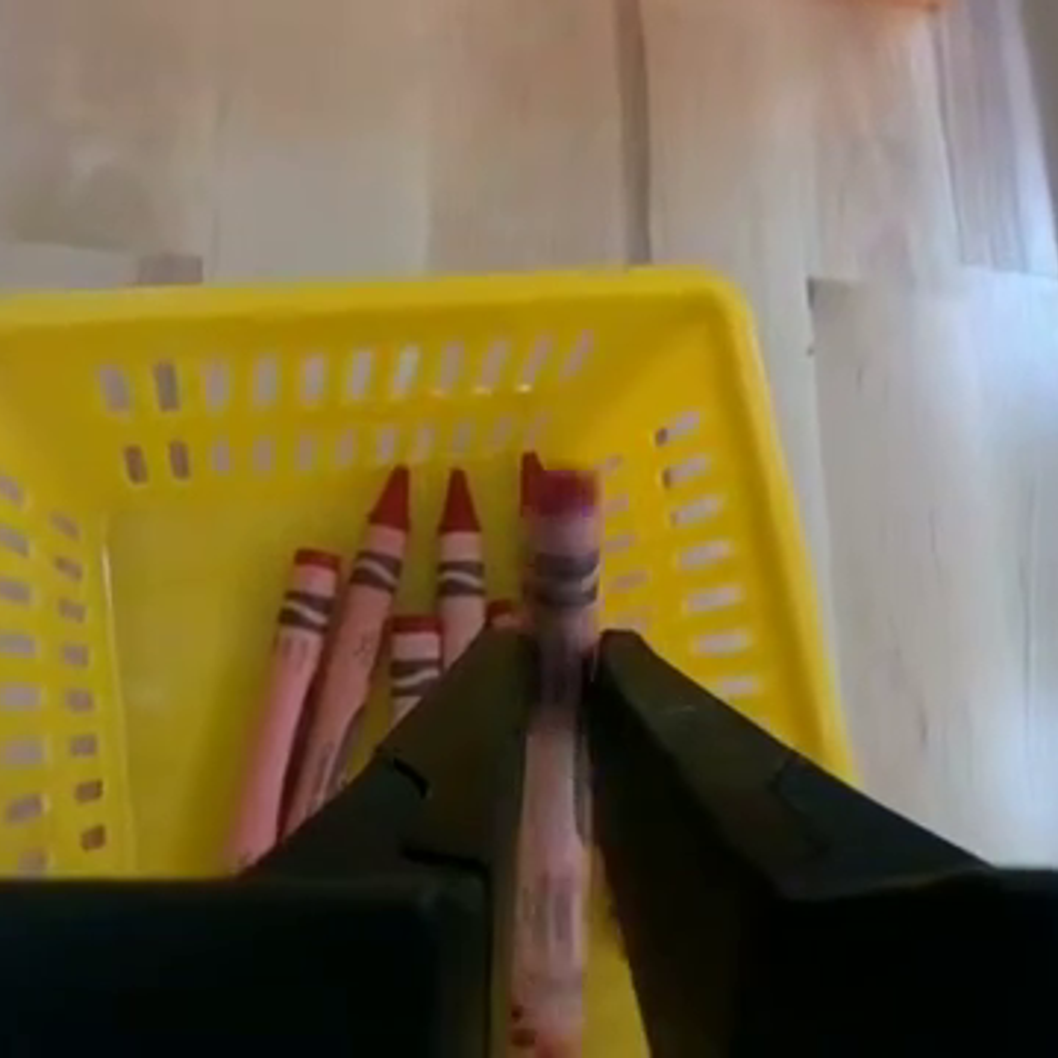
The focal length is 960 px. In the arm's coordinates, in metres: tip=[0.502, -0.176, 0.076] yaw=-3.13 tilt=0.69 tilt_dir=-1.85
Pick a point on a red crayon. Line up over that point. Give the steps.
Red crayon: pixel (342, 695)
Going straight down, the gripper lands at: (448, 734)
Error right in the picture ≈ -0.020 m
Error up in the picture ≈ 0.005 m
Picture right, in the arm's axes = (cos(yaw), sin(yaw)) = (cos(-3.13), sin(-3.13)) = (-1.000, -0.012)
Picture up, in the arm's axes = (-sin(yaw), cos(yaw)) = (0.012, -1.000)
Move = error right × picture right + error up × picture up = -0.020 × (-1.000, -0.012) + 0.005 × (0.012, -1.000) = (0.020, -0.005) m
Goal = tip + move = (0.502, -0.176) + (0.020, -0.005) = (0.522, -0.181) m
Distance to move = √(0.020² + (-0.005)²) = 0.021 m
Lined up to begin with (within 0.02 m)? 0.021 ≥ 0.02, so no
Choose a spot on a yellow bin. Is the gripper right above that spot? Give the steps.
Yellow bin: pixel (166, 430)
Going straight down, the gripper lands at: (448, 734)
Error right in the picture ≈ -0.052 m
Error up in the picture ≈ 0.043 m
Picture right, in the arm's axes = (cos(yaw), sin(yaw)) = (cos(-3.13), sin(-3.13)) = (-1.000, -0.012)
Picture up, in the arm's axes = (-sin(yaw), cos(yaw)) = (0.012, -1.000)
Move = error right × picture right + error up × picture up = -0.052 × (-1.000, -0.012) + 0.043 × (0.012, -1.000) = (0.053, -0.042) m
Goal = tip + move = (0.502, -0.176) + (0.053, -0.042) = (0.555, -0.218) m
Distance to move = √(0.053² + (-0.042)²) = 0.068 m
Lined up (within 0.02 m)? 0.068 ≥ 0.02, so no
